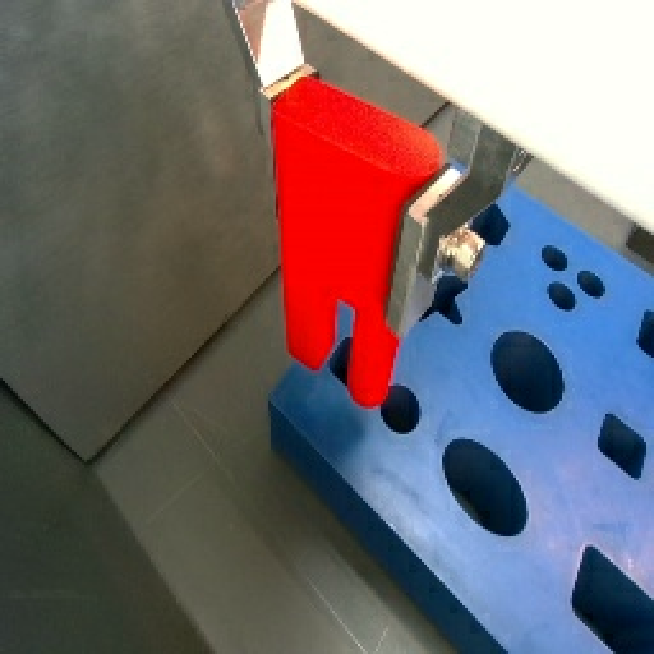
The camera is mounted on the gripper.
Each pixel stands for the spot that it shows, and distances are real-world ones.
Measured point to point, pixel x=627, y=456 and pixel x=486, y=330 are 9.5cm apart.
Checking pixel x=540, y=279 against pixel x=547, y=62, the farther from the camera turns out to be pixel x=540, y=279.
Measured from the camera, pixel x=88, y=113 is 23.2cm away.
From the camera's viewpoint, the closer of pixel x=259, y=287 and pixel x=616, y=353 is pixel x=616, y=353.
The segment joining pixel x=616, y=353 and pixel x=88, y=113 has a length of 33.7cm.
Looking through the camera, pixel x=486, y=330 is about 24.7cm away.
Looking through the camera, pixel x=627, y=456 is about 23.0cm away.
